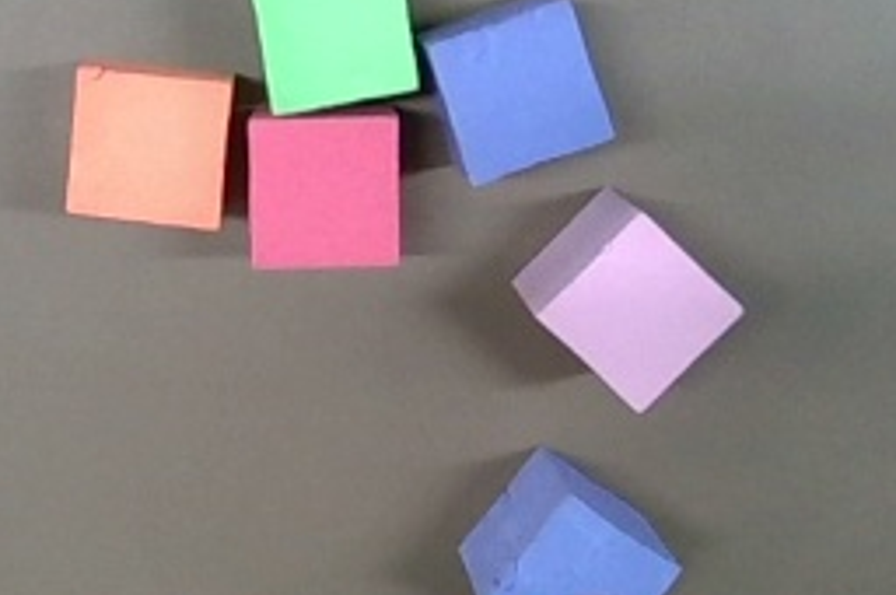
With fingers that open to 0.1 m, is the purple block at (614, 285) too wide for the gripper to close around it? -> No
Keeping the pink block at (320, 169) where it is, which way must the purple foam cube at (523, 92) be moved to reach it, right or left? -> Left
Which side of the image would the purple block at (614, 285) move toward on its way to the pink block at (320, 169), the left or the right? -> Left
To be placed on the purple block at (614, 285), does the pink block at (320, 169) have to go down or up in the frame? -> Down
From this view, does the pink block at (320, 169) appear narrower than 0.1 m? -> Yes
Considering the gripper fingers open to 0.03 m, is the purple foam cube at (523, 92) narrow enough to fit between them? -> No
